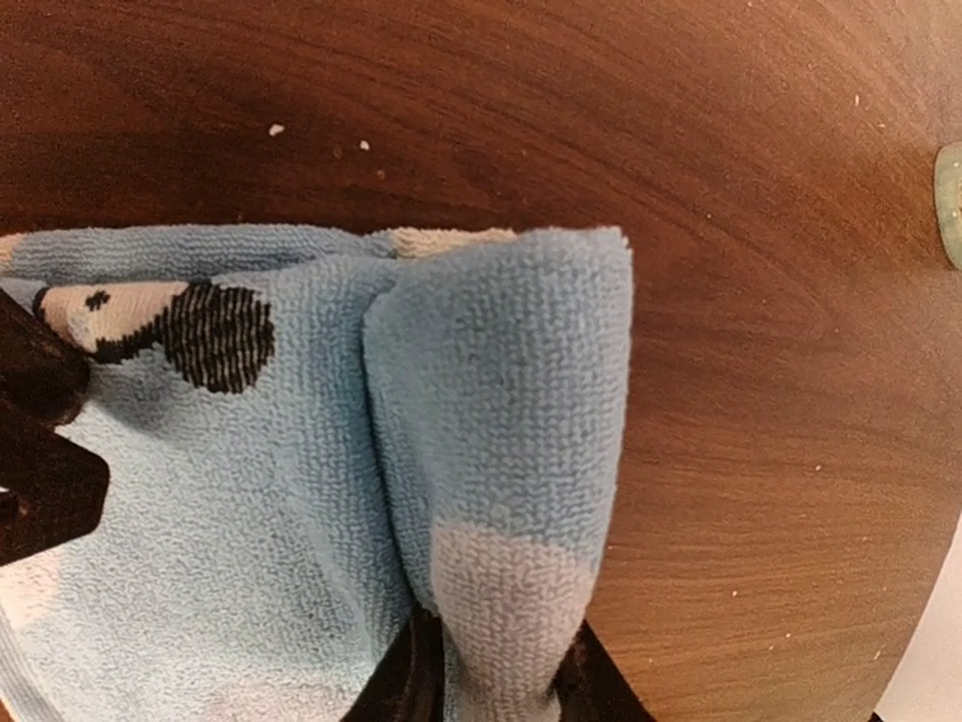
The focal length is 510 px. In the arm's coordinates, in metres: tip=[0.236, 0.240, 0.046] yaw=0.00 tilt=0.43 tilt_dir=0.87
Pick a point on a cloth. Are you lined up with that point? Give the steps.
Cloth: at (346, 427)
Going straight down, the gripper lands at: (496, 631)
Error right in the picture ≈ -0.025 m
Error up in the picture ≈ 0.042 m
Picture right, in the arm's axes = (cos(yaw), sin(yaw)) = (cos(0.00), sin(0.00)) = (1.000, 0.000)
Picture up, in the arm's axes = (-sin(yaw), cos(yaw)) = (0.000, 1.000)
Move = error right · picture right + error up · picture up = -0.025 · (1.000, 0.000) + 0.042 · (0.000, 1.000) = (-0.025, 0.042) m
Target = tip + move = (0.236, 0.240) + (-0.025, 0.042) = (0.211, 0.282) m
Distance to move = √((-0.025)² + 0.042²) = 0.049 m
Lined up (within 0.02 m)? 0.049 ≥ 0.02, so no
